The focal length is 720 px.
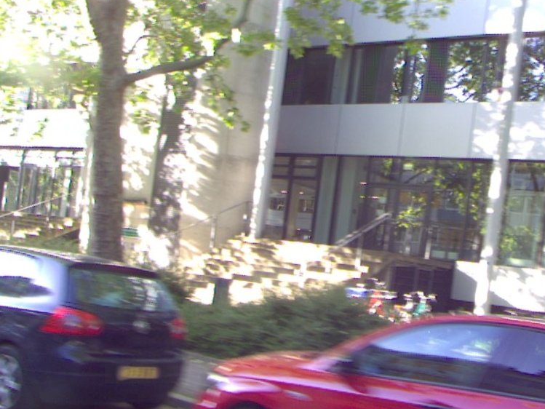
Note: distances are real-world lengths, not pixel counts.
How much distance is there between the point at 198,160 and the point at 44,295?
632 inches

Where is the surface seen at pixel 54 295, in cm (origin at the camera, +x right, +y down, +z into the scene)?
(-187, 77, 642)

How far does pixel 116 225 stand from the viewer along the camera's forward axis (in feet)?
43.0

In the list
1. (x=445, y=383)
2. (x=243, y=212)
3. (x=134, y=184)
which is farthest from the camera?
(x=134, y=184)

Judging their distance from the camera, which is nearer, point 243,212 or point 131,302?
point 131,302

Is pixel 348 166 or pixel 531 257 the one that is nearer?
pixel 531 257

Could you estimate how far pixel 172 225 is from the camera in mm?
22684

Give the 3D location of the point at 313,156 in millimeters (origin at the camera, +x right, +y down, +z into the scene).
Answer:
(1538, -1629, 25970)

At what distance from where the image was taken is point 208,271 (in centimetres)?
1940

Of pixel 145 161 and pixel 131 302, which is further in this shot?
pixel 145 161

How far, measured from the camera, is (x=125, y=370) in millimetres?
6433

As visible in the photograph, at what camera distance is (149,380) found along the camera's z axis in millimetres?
6584

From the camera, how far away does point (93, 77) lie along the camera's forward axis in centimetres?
1247

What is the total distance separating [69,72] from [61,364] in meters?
9.66

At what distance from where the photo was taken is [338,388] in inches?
175

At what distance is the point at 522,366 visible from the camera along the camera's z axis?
13.1 ft

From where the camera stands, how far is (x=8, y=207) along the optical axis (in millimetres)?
34615

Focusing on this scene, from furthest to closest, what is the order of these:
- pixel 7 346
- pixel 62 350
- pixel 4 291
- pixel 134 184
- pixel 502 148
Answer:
pixel 134 184, pixel 502 148, pixel 4 291, pixel 7 346, pixel 62 350

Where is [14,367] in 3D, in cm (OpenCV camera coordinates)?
(-218, 135, 630)

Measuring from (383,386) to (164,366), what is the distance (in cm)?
299

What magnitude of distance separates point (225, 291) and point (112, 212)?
2.70 m

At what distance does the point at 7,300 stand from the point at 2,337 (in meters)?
0.37

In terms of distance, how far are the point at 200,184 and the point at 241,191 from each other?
48.5 inches
